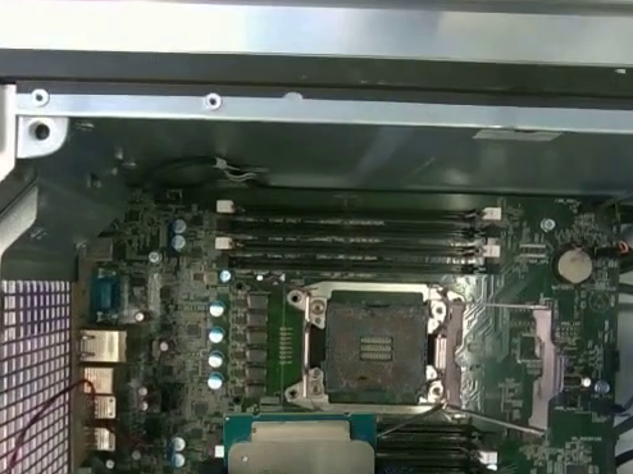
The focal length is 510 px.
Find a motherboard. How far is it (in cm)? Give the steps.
Position in the image: (460, 310)
Endpoints: (117, 349), (615, 370)
Apparent size = √((615 - 117)² + (370 - 349)²) = 498 px
Physical size ≈ 28.2 cm
Distance = focal length × physical size / apparent size = 510 × 28.2 / 498 = 28.9 cm
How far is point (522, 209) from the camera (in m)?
0.296
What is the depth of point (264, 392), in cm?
29.1
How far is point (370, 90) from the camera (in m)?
0.145
